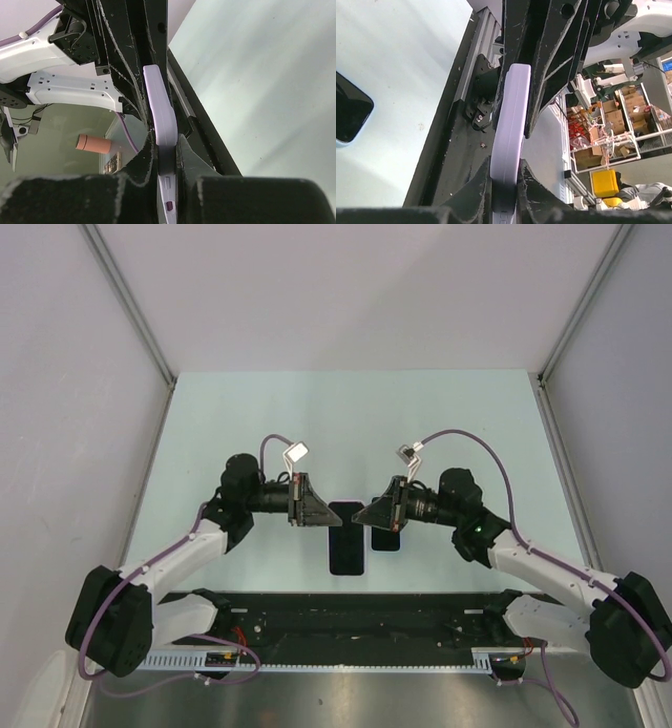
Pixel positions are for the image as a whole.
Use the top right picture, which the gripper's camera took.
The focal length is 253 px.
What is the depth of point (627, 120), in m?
4.24
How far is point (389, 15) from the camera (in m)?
0.40
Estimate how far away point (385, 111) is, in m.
0.34
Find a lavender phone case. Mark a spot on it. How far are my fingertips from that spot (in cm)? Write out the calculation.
Where the fingertips would meet: pixel (504, 163), depth ≈ 14.9 cm
Lavender phone case: pixel (515, 112), depth ≈ 12.5 cm
Forward = object depth - fingertip depth = 12.5 - 14.9 = -2.4 cm
Right of the fingertips ≈ 0.6 cm
Down from the fingertips ≈ -2.8 cm
Distance = √(forward² + right² + down²) = √((-2.4)² + 0.6² + (-2.8)²) = 3.7 cm
